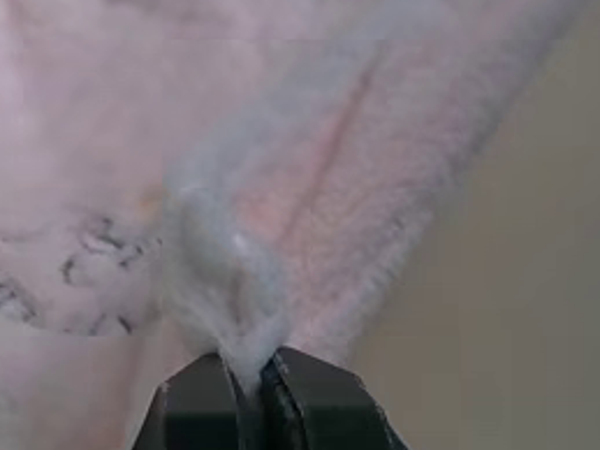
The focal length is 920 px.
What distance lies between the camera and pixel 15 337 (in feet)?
0.479

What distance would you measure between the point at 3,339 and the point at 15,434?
0.017 m

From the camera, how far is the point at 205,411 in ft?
0.253

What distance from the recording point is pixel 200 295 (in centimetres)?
9.7

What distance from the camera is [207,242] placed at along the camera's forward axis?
10.3 centimetres

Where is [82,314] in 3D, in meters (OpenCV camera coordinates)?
(-0.036, 0.015, 0.147)

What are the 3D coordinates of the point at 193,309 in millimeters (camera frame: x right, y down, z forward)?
(-11, 9, 95)

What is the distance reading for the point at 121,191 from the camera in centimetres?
16.8

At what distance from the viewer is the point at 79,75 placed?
7.73 inches

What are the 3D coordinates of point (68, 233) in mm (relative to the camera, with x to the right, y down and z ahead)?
(-42, 1, 161)

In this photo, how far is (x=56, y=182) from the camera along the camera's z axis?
0.564 ft

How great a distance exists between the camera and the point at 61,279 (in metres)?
0.153

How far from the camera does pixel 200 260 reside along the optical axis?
0.333ft
